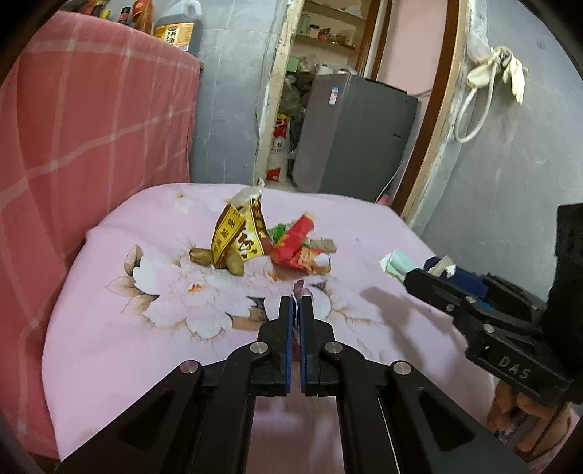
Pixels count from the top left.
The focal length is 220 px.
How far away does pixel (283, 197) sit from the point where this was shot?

0.327 meters.

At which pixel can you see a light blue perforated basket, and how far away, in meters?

I can't tell, because I don't see any light blue perforated basket.

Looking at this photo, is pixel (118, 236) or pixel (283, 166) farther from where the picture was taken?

Pixel (283, 166).

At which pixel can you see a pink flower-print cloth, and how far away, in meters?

(153, 328), 0.123 meters

